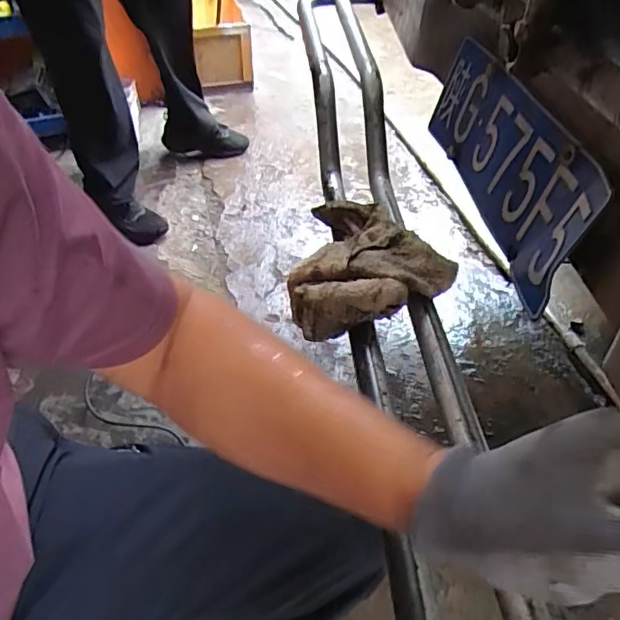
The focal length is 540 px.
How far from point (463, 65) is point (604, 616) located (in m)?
0.78

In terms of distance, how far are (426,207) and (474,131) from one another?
87.7cm

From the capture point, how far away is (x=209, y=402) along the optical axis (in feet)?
1.16

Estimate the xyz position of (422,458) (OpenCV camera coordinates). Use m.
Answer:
(0.058, 0.076, 0.279)

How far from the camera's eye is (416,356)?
1.14 meters

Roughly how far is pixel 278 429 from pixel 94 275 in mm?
137

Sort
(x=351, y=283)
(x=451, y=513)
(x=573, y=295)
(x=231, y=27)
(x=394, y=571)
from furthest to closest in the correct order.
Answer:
1. (x=231, y=27)
2. (x=573, y=295)
3. (x=351, y=283)
4. (x=394, y=571)
5. (x=451, y=513)

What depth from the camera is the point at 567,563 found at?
0.20 m

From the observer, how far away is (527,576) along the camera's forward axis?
21.0 centimetres

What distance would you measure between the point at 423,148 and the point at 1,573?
1.96m

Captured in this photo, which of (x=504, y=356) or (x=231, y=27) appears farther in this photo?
(x=231, y=27)

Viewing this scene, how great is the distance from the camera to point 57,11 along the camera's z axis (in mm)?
1201

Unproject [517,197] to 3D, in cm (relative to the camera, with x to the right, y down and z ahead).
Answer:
(22.5, -12.2, 58.5)

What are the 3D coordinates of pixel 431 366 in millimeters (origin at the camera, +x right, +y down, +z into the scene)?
(125, 58, 557)

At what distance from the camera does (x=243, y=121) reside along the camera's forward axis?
2101mm

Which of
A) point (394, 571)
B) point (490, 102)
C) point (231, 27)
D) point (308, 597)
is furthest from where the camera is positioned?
point (231, 27)

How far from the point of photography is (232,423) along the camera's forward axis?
34.5 cm

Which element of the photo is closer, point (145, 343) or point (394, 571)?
point (145, 343)

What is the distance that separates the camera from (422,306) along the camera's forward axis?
608mm

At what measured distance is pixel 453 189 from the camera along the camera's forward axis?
78.80 inches

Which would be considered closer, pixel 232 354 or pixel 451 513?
pixel 451 513

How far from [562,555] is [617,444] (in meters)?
0.05

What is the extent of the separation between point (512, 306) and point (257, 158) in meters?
1.01
